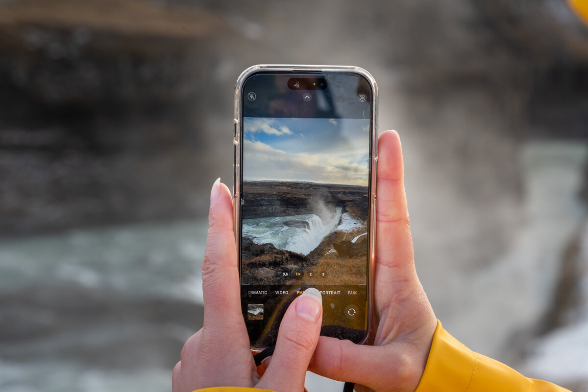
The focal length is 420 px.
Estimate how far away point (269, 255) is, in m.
0.217
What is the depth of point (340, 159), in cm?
22.0
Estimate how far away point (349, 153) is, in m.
0.221
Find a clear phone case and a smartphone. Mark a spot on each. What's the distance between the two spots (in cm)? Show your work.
Clear phone case: at (374, 156), depth: about 21.7 cm
Smartphone: at (306, 194), depth: about 21.9 cm
Gap in the image plane: about 4.1 cm
Depth gap = 21.9 - 21.7 = 0.2 cm
Straight-line distance = sqrt(gap in the image plane^2 + depth gap^2) = sqrt(4.1^2 + 0.2^2) = 4.1 cm
